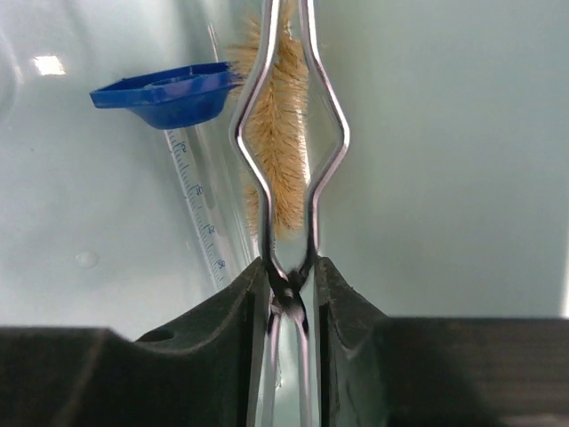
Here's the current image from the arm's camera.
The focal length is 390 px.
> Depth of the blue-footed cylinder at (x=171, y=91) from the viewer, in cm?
approx. 11.9 centimeters
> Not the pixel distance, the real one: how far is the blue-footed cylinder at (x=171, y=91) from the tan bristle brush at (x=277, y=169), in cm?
approx. 5.2 centimeters
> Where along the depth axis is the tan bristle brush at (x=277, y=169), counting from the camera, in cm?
approx. 15.5 centimeters
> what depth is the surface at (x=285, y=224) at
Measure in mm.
approx. 165 millimeters
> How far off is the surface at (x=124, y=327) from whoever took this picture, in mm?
approx. 182 millimeters
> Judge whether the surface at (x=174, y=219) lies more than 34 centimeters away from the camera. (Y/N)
N
